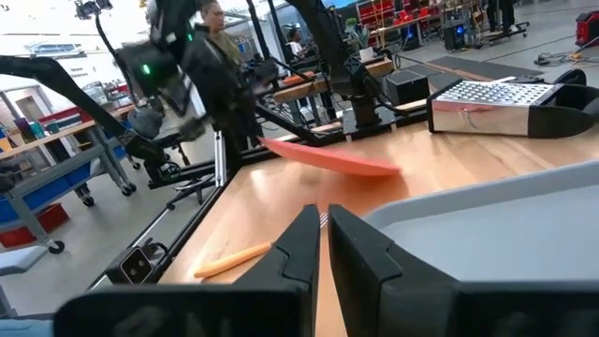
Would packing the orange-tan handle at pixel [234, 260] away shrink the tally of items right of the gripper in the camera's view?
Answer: No.
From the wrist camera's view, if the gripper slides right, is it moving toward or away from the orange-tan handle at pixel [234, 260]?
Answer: Away from.
